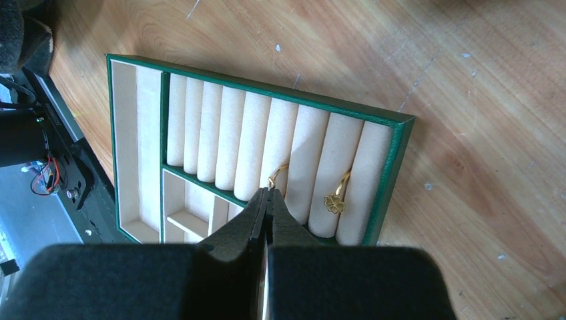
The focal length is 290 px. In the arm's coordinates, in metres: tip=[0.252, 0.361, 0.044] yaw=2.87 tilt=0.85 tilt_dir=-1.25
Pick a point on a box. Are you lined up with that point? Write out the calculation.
Box: pixel (197, 156)
Going straight down, the gripper lands at: (293, 184)
Gap right in the picture ≈ -0.062 m
Gap up in the picture ≈ 0.013 m
Picture right, in the arm's axes = (cos(yaw), sin(yaw)) = (cos(2.87), sin(2.87)) = (-0.963, 0.268)
Picture up, in the arm's axes = (-sin(yaw), cos(yaw)) = (-0.268, -0.963)
Move = gap right · picture right + gap up · picture up = -0.062 · (-0.963, 0.268) + 0.013 · (-0.268, -0.963) = (0.056, -0.029) m
New position = tip + move = (0.252, 0.361) + (0.056, -0.029) = (0.308, 0.332) m
Length of the move = √(0.056² + (-0.029)²) = 0.063 m
Lined up (within 0.02 m)? 0.063 ≥ 0.02, so no
